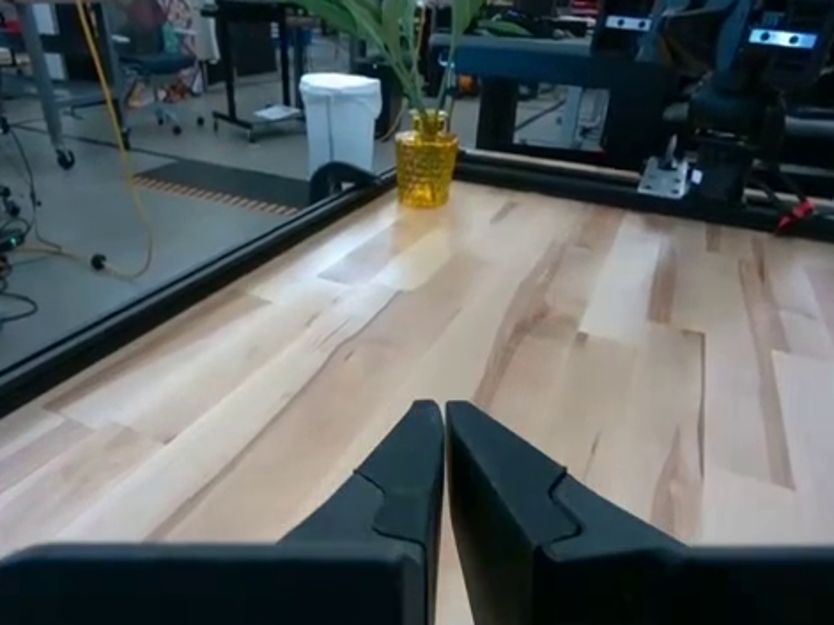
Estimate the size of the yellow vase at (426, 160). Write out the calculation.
Actual span ≈ 10.2 cm
Edge pixels: (426, 112), (426, 206)
Span in pixels = 206 - 112 = 94 px
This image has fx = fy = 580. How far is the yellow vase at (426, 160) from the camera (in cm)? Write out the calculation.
Distance = focal length * actual span / span in pixels = 580 * 10.2 / 94 = 62.9 cm
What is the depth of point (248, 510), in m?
0.27
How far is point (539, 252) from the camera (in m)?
0.55
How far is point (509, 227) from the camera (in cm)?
60.9
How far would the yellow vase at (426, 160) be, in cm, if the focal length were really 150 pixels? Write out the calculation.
Distance = focal length * actual span / span in pixels = 150 * 10.2 / 94 = 16.3 cm
